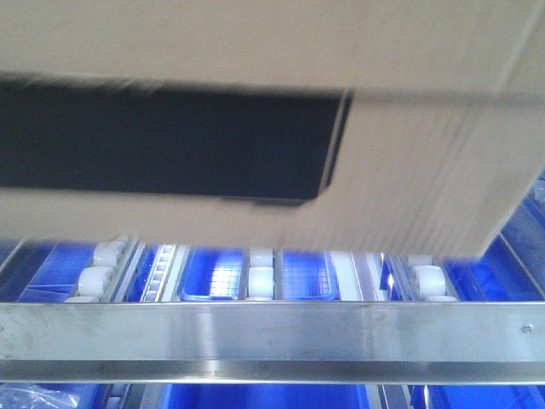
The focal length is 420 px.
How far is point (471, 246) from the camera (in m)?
0.262
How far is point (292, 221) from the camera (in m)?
0.245
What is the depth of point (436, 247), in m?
0.262
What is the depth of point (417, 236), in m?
0.255
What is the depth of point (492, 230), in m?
0.255
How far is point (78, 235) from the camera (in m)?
0.250
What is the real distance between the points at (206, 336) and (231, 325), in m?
0.024
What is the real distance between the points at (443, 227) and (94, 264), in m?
0.315
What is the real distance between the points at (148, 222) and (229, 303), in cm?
10.4
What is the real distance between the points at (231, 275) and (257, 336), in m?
0.808
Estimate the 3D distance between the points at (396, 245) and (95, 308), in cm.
22.4
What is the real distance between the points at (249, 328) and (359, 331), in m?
0.086
